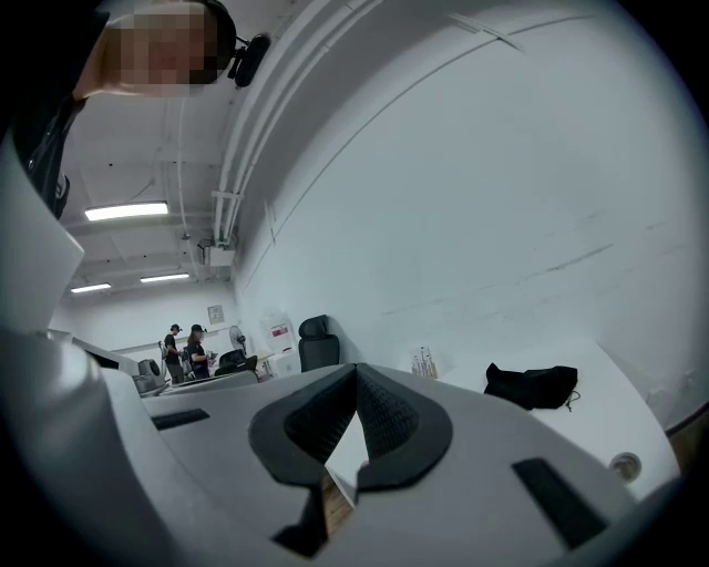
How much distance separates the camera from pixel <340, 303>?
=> Around 113.9 centimetres.
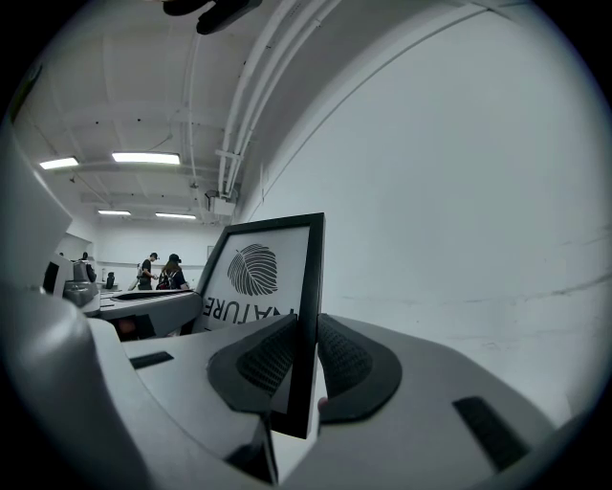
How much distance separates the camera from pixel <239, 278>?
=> Around 13.2 centimetres.
